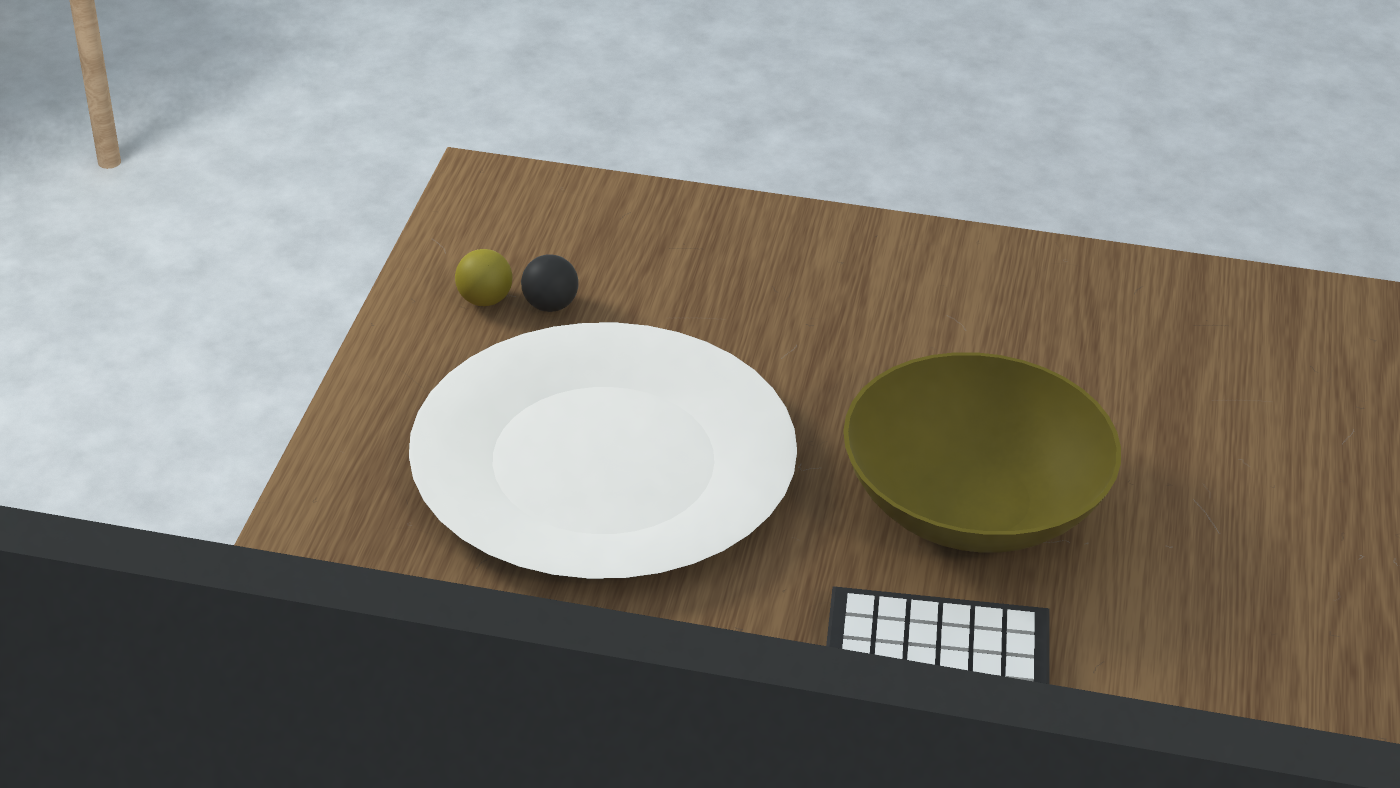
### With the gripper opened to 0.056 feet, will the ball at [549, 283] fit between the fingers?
nope

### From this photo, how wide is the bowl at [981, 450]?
about 0.6 feet

